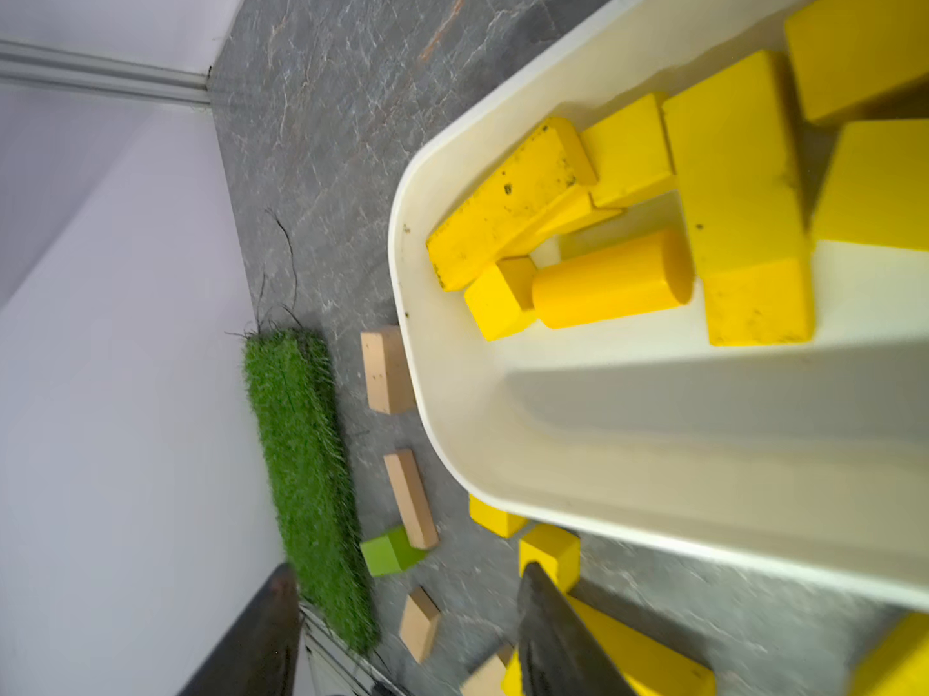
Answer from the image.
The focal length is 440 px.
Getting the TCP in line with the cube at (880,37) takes 0.124 meters right and 0.104 meters up.
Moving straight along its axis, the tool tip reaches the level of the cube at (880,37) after 0.073 meters.
